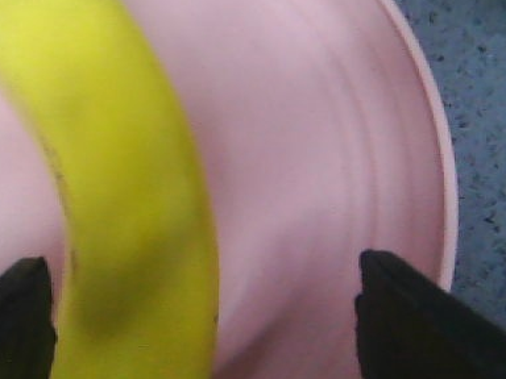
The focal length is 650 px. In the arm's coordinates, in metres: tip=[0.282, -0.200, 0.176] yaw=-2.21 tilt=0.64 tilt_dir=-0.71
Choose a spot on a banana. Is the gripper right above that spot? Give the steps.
Banana: at (41, 19)
Where the gripper would land: (187, 332)
Offset right in the picture ~ -0.038 m
Offset up in the picture ~ 0.071 m
Picture right, in the arm's axes = (cos(yaw), sin(yaw)) = (cos(-2.21), sin(-2.21)) = (-0.597, -0.803)
Picture up, in the arm's axes = (-sin(yaw), cos(yaw)) = (0.803, -0.597)
Move = offset right * picture right + offset up * picture up = -0.038 * (-0.597, -0.803) + 0.071 * (0.803, -0.597) = (0.080, -0.012) m
Goal = tip + move = (0.282, -0.200) + (0.080, -0.012) = (0.362, -0.212) m
Distance to move = sqrt(0.080**2 + (-0.012)**2) = 0.081 m
Lined up (within 0.02 m)? 0.081 >= 0.02, so no
